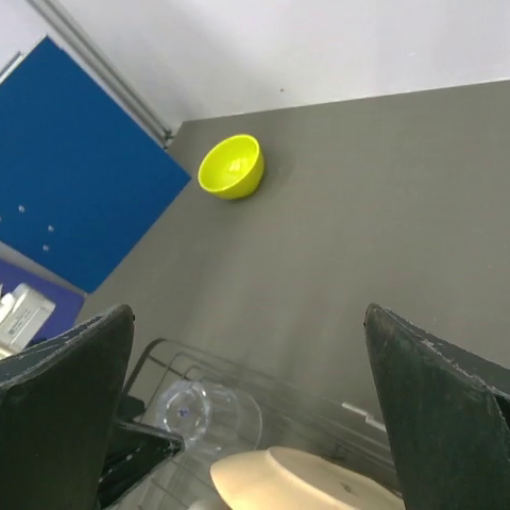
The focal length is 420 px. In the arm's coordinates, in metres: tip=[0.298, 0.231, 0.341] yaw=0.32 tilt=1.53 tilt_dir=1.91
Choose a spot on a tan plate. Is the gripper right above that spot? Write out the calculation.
Tan plate: at (276, 478)
Spot straight below the gripper: (420, 469)
Gap right in the image ≈ -0.061 m
Gap up in the image ≈ -0.027 m
Image right, in the arm's axes = (cos(yaw), sin(yaw)) = (cos(0.32), sin(0.32)) = (0.949, 0.315)
Image up, in the arm's axes = (-sin(yaw), cos(yaw)) = (-0.315, 0.949)
Move = gap right · image right + gap up · image up = -0.061 · (0.949, 0.315) + (-0.027) · (-0.315, 0.949) = (-0.049, -0.045) m
Goal = tip + move = (0.298, 0.231) + (-0.049, -0.045) = (0.249, 0.186) m
Distance to move = √((-0.049)² + (-0.045)²) = 0.067 m
Lined up (within 0.02 m)? 0.067 ≥ 0.02, so no
